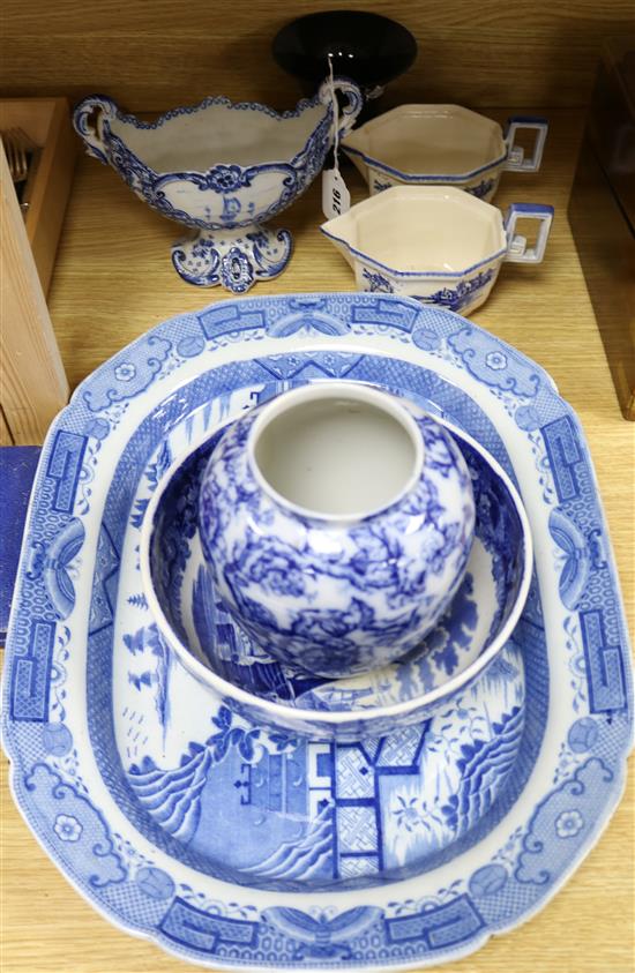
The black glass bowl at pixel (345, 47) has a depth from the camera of 1.241 m.
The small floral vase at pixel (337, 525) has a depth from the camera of 0.851 m.
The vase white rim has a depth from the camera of 0.899 m.
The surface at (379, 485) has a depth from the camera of 0.928 m.
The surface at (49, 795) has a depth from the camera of 0.886 m.
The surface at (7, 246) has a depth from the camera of 1.008 m.
